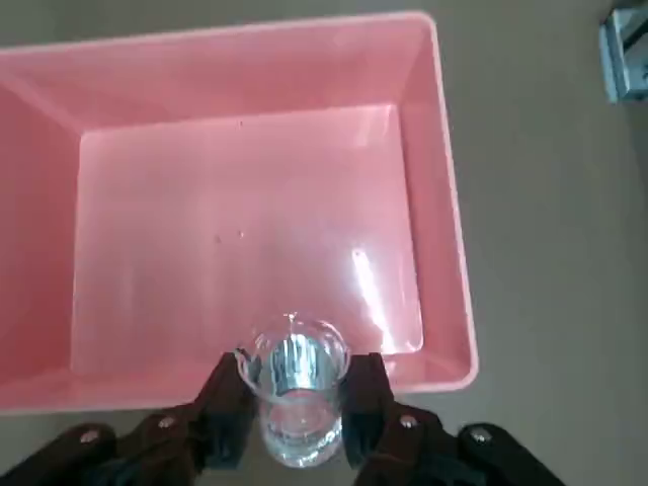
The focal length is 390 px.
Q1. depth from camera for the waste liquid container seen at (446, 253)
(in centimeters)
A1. 25.7

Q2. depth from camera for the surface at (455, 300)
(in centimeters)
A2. 24.4

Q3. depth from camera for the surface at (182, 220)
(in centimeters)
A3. 34.8

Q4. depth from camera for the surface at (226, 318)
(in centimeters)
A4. 33.1

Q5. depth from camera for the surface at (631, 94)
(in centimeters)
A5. 34.8

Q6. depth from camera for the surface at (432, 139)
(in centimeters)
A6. 26.7

